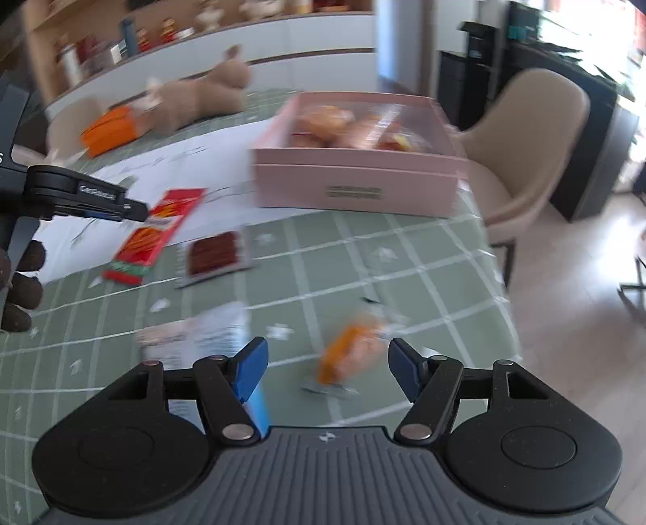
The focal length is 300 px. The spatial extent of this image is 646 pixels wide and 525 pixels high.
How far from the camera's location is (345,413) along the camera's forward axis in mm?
170

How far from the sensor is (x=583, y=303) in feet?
3.478

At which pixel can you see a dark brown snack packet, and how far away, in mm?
[214, 255], 259 mm

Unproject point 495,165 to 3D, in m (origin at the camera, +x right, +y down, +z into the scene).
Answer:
(0.600, -0.381, 0.901)

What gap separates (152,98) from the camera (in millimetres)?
444

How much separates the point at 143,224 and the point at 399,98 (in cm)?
37.1

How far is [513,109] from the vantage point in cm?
74.9

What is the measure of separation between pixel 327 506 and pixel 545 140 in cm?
95.4

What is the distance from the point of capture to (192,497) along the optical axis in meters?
0.036

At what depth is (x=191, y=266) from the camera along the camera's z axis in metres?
0.254

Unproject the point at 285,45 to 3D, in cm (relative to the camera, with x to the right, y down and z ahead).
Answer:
(-18.0, -99.5, 103.9)

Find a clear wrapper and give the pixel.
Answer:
(347,355)

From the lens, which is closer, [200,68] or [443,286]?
[443,286]

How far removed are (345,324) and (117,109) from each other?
672 millimetres

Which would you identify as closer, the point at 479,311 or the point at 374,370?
the point at 374,370

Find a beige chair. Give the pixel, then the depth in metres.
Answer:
(533,133), 0.676 metres

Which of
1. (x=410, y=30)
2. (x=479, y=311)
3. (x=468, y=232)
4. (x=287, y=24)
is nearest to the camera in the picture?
(x=479, y=311)

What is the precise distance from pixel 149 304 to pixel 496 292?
295mm

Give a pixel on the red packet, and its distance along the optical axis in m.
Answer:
(158, 238), 0.275 m

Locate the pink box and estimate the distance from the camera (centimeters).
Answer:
[355, 178], 26.3 centimeters

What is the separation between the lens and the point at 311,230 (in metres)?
0.278

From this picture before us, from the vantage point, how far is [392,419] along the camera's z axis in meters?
0.166

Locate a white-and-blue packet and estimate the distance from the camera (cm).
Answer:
(202,339), 18.9 cm
